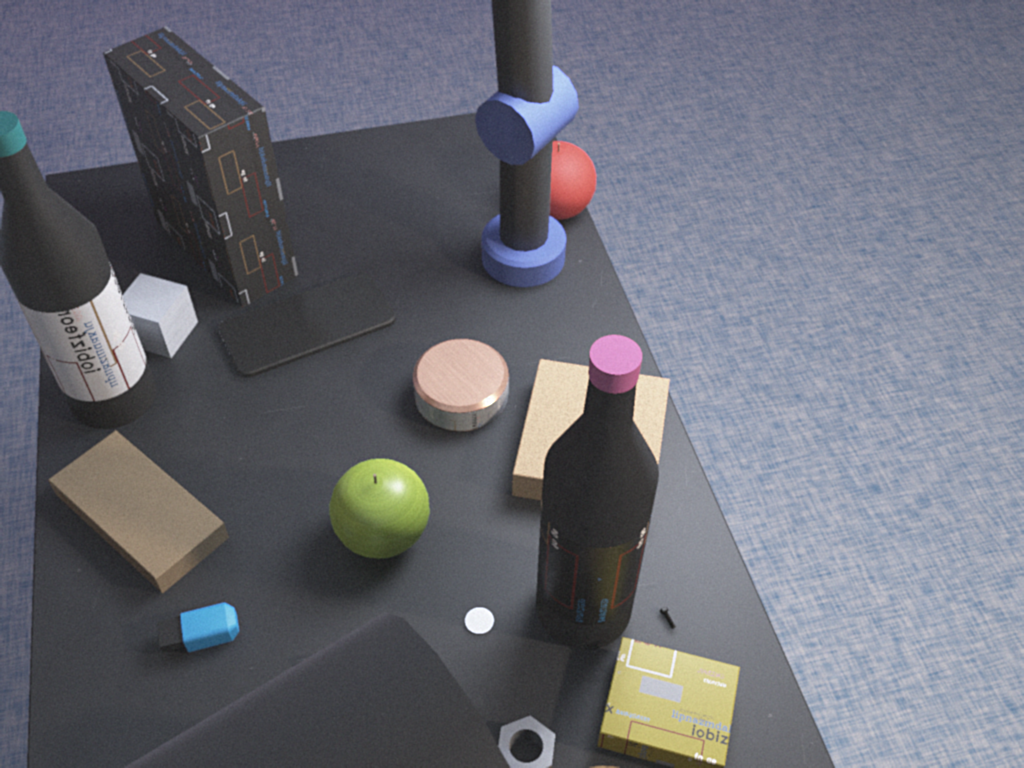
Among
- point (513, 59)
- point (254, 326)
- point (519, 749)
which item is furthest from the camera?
point (254, 326)

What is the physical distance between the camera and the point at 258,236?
3.327 feet

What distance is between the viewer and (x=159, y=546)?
33.79 inches

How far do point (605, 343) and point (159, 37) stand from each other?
23.62 inches

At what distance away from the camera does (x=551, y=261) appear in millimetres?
1060

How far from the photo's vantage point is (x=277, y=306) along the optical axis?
104.7 centimetres

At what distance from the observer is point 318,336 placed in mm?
1023

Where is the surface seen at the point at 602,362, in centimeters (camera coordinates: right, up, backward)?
(5.2, 1.2, -62.0)

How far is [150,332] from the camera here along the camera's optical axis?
994 millimetres

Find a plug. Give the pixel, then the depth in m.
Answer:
(198, 628), 0.818 m

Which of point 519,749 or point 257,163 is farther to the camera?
point 257,163

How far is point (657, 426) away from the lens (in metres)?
0.93

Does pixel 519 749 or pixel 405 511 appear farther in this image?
pixel 405 511

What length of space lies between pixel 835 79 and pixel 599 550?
2264 mm

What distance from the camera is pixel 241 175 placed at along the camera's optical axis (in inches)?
37.62

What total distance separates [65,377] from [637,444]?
0.51 meters

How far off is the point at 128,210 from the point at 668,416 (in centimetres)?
61.0

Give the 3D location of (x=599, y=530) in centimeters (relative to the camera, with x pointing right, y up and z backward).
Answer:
(5.6, -9.5, -69.9)
